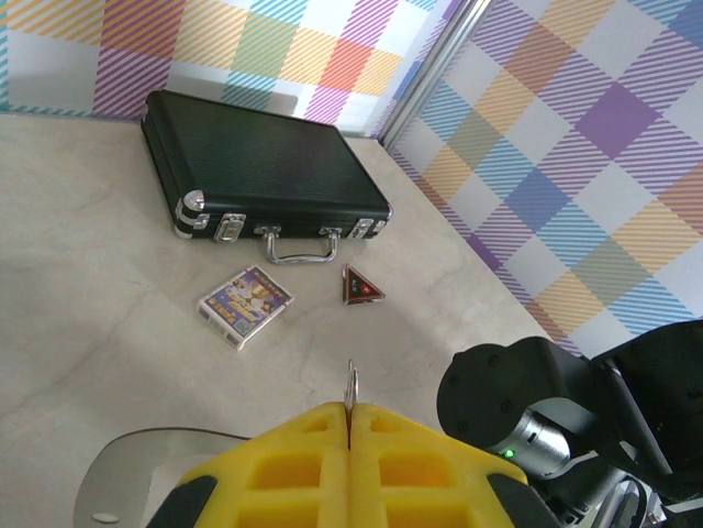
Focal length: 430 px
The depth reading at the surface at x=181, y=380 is 37.1 centimeters.
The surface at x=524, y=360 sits 21.8 centimeters from the camera.
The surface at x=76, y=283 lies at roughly 38.2 centimeters from the camera.
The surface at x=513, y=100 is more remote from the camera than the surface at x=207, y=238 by 31.7 centimeters.
